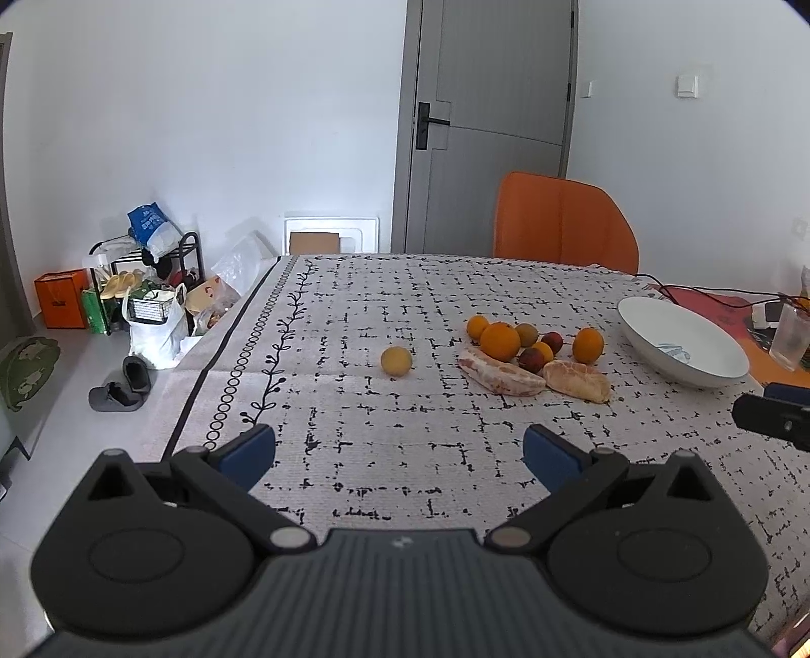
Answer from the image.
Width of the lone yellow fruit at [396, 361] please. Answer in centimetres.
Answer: 2.9 cm.
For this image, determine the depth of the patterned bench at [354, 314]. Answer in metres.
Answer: 0.436 m.
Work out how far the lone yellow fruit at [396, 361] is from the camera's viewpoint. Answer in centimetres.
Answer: 33.3 cm.
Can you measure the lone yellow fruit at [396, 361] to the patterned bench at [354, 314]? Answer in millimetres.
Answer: 124 mm.
